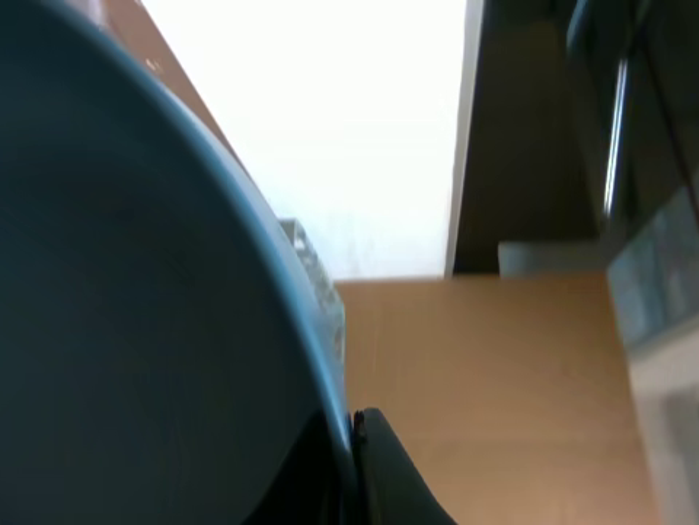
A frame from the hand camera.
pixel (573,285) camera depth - 120.9 centimetres
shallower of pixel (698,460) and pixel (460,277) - pixel (460,277)
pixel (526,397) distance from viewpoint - 110.8 centimetres
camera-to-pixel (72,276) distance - 12.3 centimetres
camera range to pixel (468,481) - 105.3 centimetres
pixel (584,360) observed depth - 112.3 centimetres
